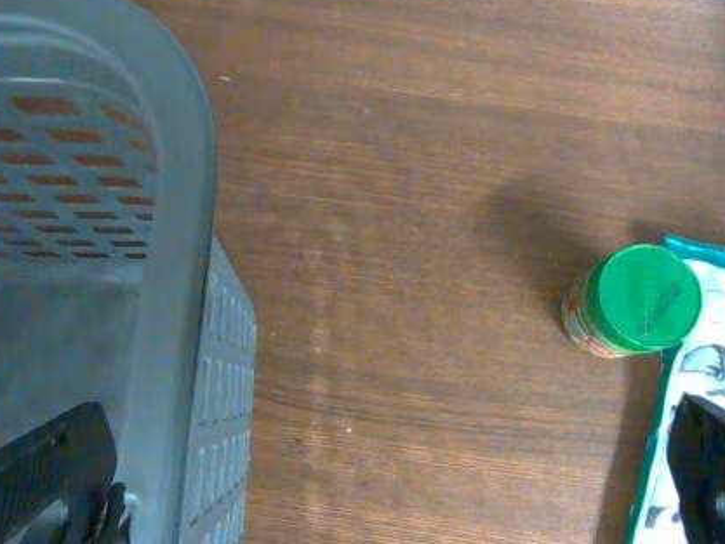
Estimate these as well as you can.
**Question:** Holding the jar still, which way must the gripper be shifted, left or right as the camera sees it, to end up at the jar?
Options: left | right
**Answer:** right

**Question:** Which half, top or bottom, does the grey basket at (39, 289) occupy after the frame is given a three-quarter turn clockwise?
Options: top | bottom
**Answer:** bottom

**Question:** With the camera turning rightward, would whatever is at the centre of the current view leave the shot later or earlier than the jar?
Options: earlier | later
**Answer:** earlier

